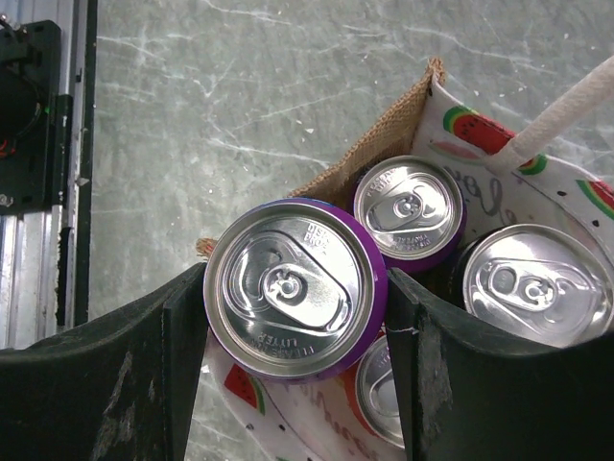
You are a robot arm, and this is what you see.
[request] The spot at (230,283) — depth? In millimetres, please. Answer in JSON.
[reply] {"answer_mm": 120}
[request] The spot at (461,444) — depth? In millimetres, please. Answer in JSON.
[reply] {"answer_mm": 76}
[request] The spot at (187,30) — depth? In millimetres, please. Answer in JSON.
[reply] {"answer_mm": 368}
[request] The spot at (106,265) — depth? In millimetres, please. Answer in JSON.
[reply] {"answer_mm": 335}
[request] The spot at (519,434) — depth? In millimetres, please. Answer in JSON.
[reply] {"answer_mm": 58}
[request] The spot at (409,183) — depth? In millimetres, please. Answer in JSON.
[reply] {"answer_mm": 192}
